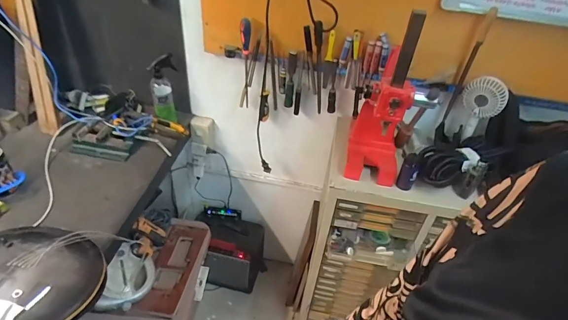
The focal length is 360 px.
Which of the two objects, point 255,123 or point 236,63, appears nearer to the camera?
point 236,63

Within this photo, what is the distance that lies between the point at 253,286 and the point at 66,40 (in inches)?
47.61

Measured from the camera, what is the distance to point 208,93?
121.2 centimetres

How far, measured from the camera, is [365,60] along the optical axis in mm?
1017

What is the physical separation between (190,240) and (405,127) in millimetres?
869

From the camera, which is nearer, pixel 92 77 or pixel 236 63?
pixel 236 63

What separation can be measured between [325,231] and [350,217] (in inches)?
3.61

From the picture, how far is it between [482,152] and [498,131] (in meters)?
0.151

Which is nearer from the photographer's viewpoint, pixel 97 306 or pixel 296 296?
pixel 97 306

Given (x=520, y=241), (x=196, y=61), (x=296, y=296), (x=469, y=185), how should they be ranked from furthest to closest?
(x=296, y=296) → (x=196, y=61) → (x=469, y=185) → (x=520, y=241)

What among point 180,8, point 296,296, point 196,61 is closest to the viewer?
point 180,8

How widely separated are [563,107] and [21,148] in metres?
1.653

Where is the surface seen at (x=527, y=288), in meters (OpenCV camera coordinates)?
(0.128, 0.067, 0.190)

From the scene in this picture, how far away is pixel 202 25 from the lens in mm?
1061

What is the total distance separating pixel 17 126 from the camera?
3.745 ft

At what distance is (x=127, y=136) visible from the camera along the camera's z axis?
113.4 centimetres

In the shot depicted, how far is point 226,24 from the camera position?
101.1cm

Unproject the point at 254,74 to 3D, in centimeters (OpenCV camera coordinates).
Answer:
(-9.0, -26.2, 110.3)

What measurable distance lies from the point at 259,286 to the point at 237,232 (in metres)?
0.317

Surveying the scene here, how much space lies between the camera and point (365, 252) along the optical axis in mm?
975

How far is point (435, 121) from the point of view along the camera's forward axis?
1097mm

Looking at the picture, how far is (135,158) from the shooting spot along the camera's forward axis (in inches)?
43.54

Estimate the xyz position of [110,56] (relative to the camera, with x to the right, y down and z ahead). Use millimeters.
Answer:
(-566, -337, 1177)
